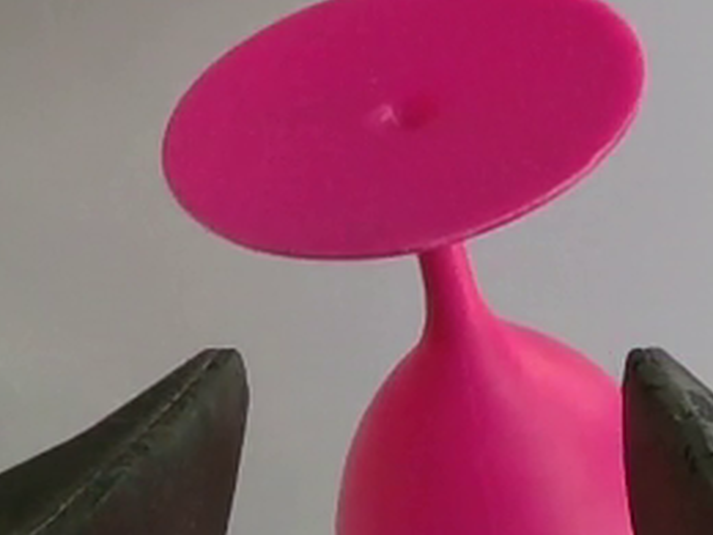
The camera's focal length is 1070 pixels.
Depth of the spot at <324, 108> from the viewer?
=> Around 16.2 centimetres.
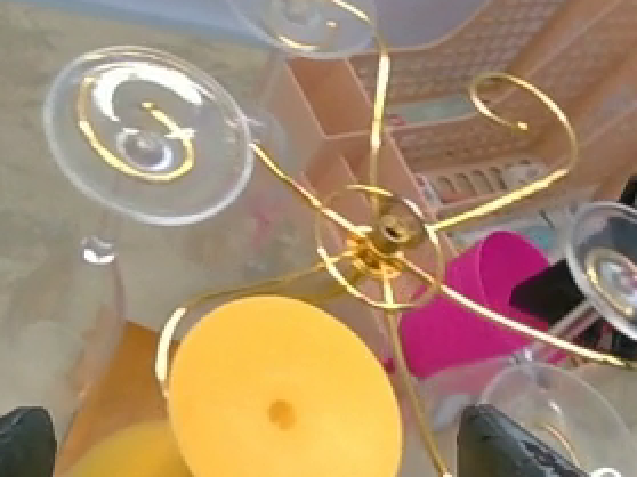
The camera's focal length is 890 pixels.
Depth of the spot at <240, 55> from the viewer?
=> Around 84.4 centimetres.
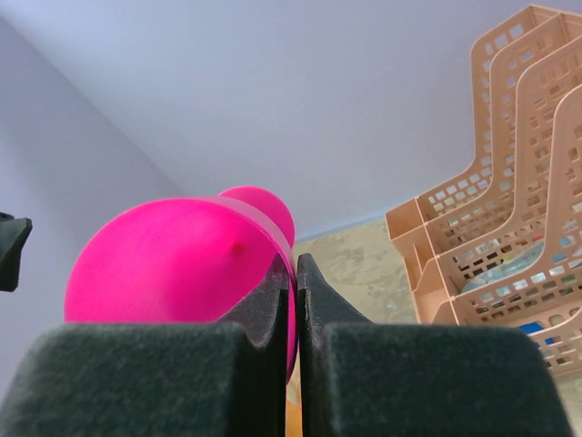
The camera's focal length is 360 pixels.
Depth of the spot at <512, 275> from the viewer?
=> Around 42.3 centimetres.
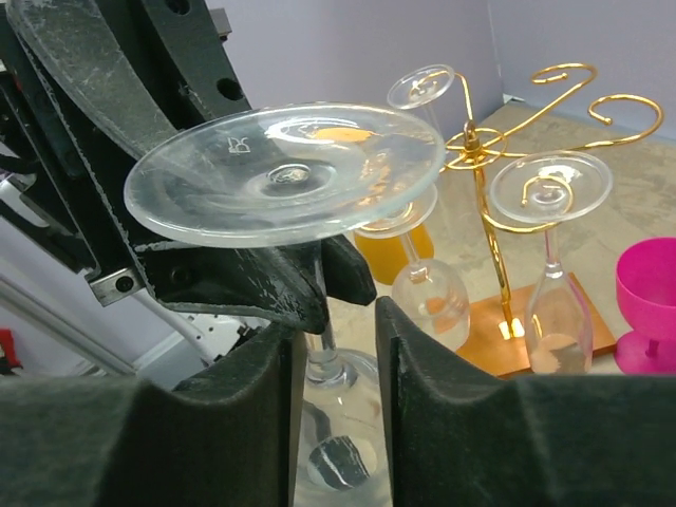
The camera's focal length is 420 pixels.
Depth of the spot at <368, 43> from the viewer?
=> Around 77.7 centimetres.
